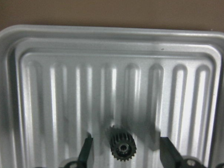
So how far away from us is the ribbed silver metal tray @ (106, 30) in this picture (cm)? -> About 13 centimeters
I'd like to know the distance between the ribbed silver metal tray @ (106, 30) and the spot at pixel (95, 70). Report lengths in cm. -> About 3 centimeters
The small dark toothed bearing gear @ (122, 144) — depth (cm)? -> About 15 centimeters
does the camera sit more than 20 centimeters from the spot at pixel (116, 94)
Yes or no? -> No
